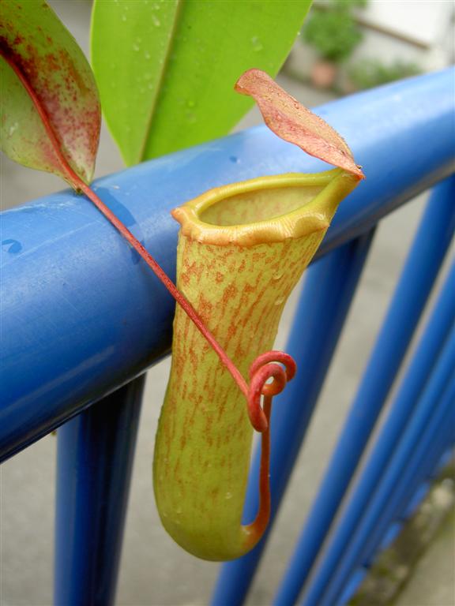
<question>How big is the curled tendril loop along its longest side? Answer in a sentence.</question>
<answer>It's about 2.0 cm long.</answer>
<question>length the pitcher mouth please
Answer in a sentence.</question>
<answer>It measures roughly 5.1 cm.</answer>
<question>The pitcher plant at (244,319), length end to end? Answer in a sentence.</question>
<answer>I'd say 13.4 cm.</answer>
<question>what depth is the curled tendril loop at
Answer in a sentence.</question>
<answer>I'd estimate 24.2 cm.</answer>
